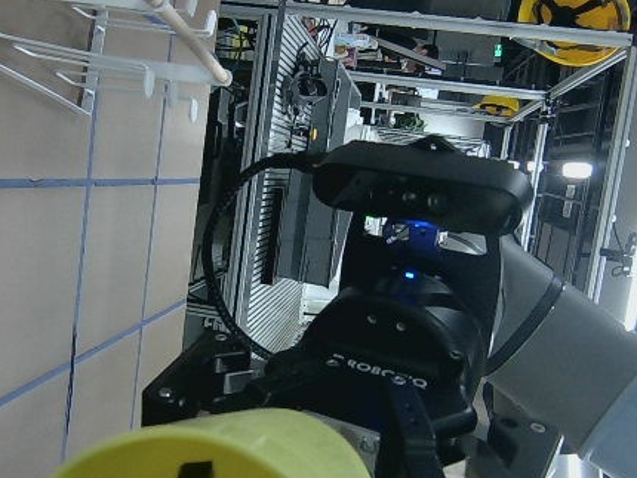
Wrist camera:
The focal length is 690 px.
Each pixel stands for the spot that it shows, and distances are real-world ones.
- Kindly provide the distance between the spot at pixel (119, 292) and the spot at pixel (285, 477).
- Approximately 92.4 cm.
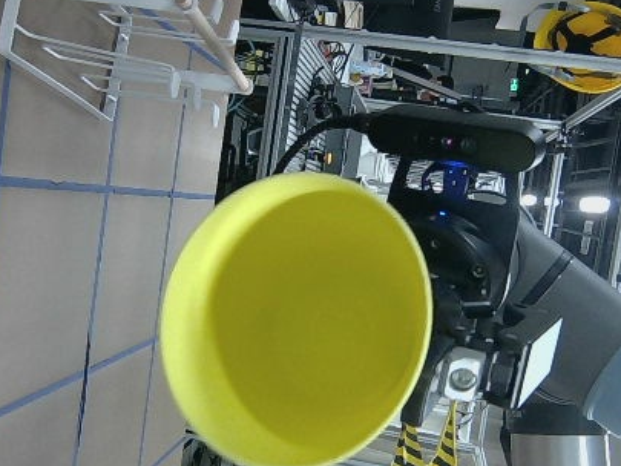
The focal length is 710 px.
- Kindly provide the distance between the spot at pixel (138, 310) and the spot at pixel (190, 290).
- Approximately 94.5 cm.
